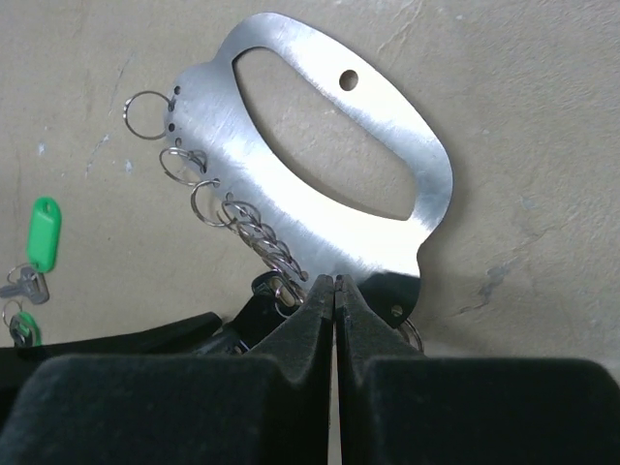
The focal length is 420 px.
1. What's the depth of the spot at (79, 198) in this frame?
Roughly 24.8 cm from the viewpoint.
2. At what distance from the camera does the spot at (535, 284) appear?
Estimated at 14.4 cm.
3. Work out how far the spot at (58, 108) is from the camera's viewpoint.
It's roughly 24.5 cm from the lens.
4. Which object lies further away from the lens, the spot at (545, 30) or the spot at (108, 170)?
I think the spot at (108, 170).
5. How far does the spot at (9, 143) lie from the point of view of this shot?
Approximately 27.1 cm.
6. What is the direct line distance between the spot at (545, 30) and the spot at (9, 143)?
I get 29.6 cm.
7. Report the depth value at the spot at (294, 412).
I'd say 4.8 cm.
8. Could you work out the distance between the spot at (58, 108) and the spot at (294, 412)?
That's roughly 25.7 cm.
